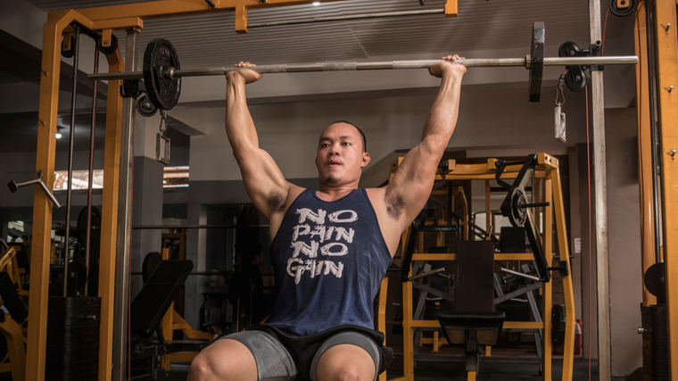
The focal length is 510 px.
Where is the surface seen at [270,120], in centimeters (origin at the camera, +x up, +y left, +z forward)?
(87, 84, 625)

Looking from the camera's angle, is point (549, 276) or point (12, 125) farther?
point (12, 125)

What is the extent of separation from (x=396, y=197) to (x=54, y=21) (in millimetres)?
1583

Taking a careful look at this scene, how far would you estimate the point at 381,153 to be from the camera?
5.80m

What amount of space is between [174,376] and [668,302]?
11.0ft

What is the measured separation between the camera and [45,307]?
1.98m

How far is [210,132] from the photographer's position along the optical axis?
6.38m

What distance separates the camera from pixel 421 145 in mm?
1606

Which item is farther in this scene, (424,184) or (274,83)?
(274,83)

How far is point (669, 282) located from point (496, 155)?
4.62 meters

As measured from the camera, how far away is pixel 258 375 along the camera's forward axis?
1.31 m

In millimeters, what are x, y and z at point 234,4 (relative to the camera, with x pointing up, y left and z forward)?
(780, 439, 2117)

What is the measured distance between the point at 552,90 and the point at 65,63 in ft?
14.8

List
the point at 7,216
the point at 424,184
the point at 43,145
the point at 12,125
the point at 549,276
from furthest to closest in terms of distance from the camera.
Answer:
the point at 7,216 > the point at 12,125 > the point at 549,276 > the point at 43,145 > the point at 424,184

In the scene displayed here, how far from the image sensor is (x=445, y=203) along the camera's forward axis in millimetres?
6488

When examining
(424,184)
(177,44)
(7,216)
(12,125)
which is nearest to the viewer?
(424,184)

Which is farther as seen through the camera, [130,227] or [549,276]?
[549,276]

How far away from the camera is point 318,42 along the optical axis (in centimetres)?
426

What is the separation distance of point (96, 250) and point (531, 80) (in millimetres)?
3381

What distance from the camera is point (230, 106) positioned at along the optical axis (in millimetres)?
1781

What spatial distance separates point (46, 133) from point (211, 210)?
178 inches

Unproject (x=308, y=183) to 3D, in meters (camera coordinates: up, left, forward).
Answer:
(0.08, 0.36, 5.98)

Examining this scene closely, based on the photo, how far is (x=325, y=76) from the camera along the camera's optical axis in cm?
474
